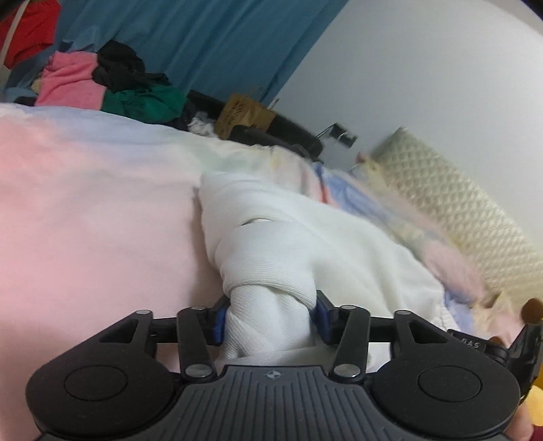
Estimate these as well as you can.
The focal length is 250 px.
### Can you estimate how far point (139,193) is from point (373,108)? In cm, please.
144.6

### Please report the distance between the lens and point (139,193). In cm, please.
21.1

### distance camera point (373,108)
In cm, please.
125.6

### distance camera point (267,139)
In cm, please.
96.8

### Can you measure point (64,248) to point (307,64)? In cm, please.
179.9

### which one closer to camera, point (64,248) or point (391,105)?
point (64,248)

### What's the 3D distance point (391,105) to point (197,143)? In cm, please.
128.5

